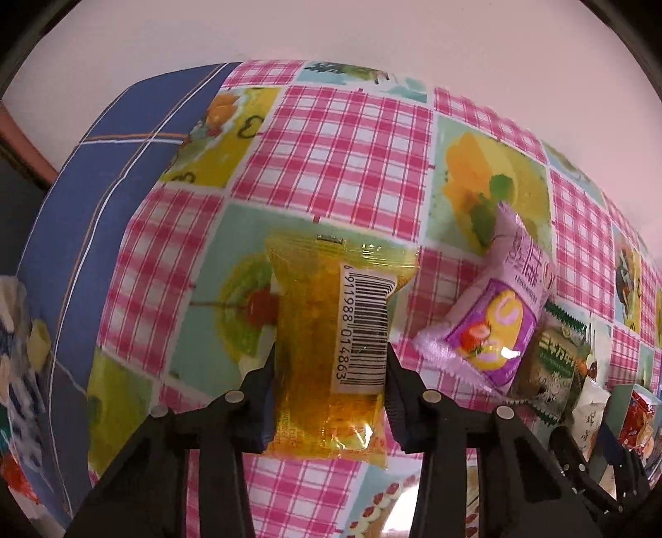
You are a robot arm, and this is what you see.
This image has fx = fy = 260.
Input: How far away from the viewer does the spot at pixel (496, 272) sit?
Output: about 4in
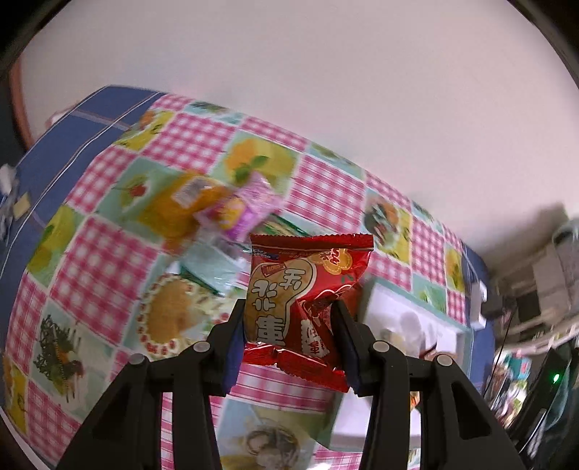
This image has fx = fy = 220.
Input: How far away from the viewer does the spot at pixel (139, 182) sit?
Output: about 9in
